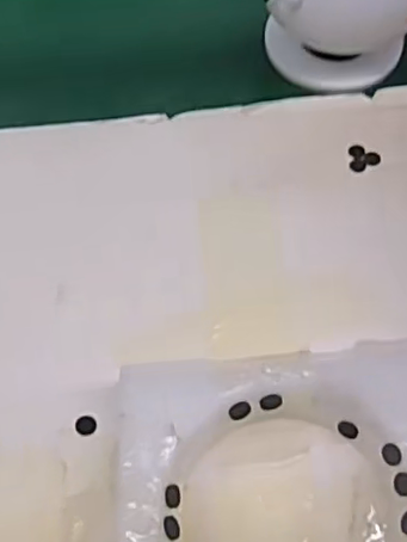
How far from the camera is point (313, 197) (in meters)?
0.41

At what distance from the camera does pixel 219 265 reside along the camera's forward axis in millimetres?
389

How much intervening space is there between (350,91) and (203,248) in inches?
5.55

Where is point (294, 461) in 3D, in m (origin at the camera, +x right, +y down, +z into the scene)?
(0.044, 0.092, 0.339)

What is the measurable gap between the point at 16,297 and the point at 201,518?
0.15m

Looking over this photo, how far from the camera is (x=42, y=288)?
386mm

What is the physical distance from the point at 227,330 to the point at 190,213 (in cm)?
7.5

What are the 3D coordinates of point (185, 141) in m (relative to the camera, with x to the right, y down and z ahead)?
(-0.011, -0.075, 0.426)

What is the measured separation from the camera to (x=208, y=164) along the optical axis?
419 mm

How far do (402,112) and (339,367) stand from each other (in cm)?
18.4

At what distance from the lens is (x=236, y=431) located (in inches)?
13.57

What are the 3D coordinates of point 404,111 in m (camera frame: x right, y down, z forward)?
(0.119, -0.093, 0.432)

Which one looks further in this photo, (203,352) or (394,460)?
(203,352)

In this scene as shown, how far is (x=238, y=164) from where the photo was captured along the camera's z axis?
0.42 m

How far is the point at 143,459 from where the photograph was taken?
303 millimetres

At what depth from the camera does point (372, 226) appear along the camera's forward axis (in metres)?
0.40

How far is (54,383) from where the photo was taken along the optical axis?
0.36 meters

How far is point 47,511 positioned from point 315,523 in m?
0.13

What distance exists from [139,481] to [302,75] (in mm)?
278
